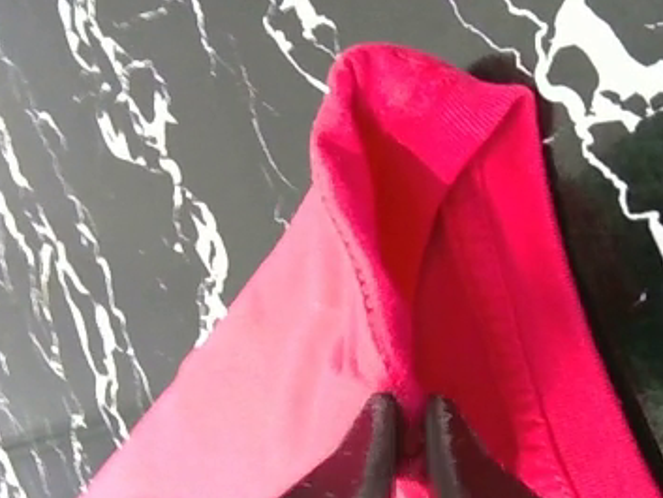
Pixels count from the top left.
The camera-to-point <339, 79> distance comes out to 6.4 inches.
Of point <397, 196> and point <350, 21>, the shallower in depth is point <397, 196>.
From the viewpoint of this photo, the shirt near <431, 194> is 6.4 inches away.
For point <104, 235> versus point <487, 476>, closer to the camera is point <487, 476>.
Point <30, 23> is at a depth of 13.9 inches.
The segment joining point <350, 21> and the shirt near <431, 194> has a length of 2.4 inches.
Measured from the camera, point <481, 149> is 6.2 inches away.
